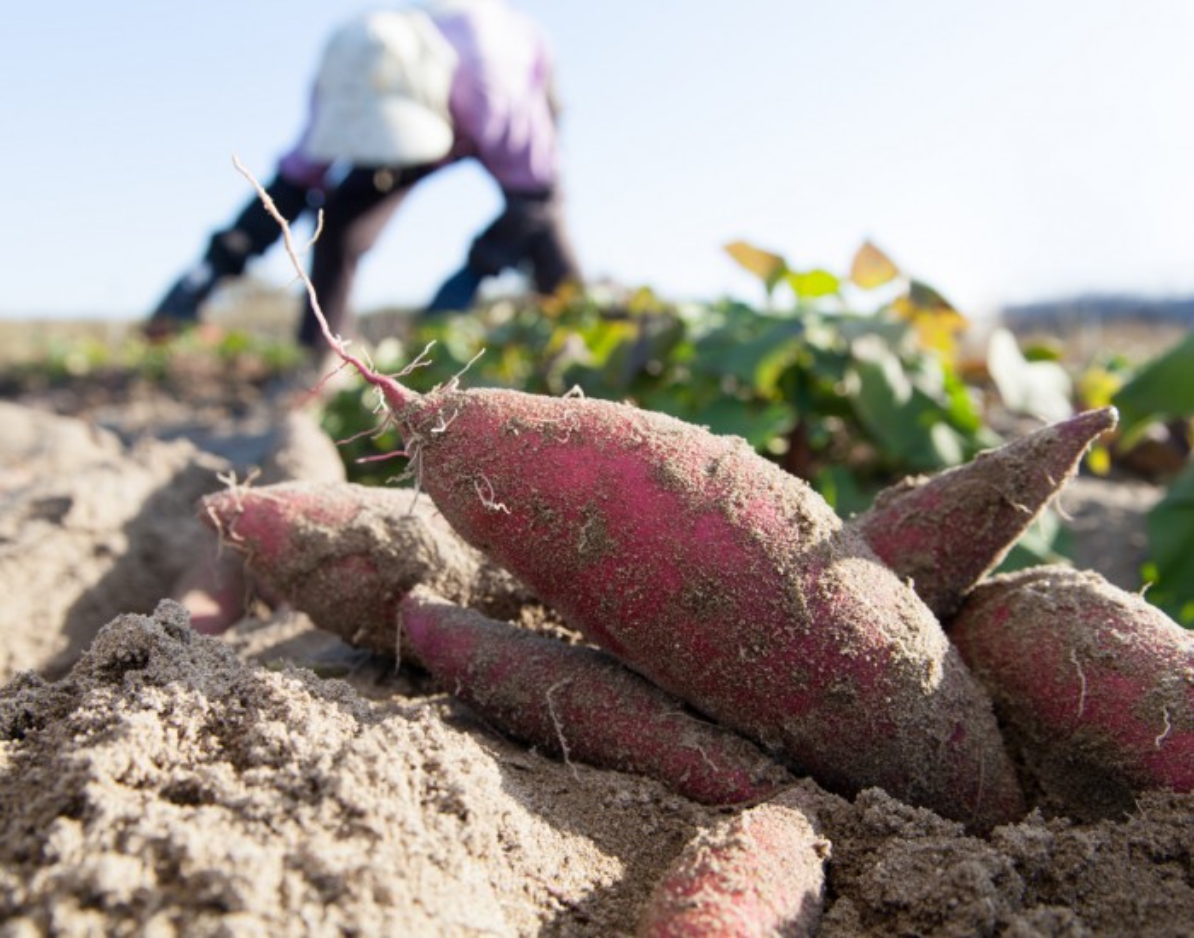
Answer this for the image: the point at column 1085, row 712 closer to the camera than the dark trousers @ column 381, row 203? Yes.
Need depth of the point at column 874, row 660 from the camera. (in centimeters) Its depth is about 103 cm.
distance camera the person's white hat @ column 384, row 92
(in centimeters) Depth: 233 cm.
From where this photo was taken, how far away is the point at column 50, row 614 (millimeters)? I'd say 1402 mm.
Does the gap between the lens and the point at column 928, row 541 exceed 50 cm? Yes.
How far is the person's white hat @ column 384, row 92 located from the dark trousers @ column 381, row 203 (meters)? Around 0.34 m.
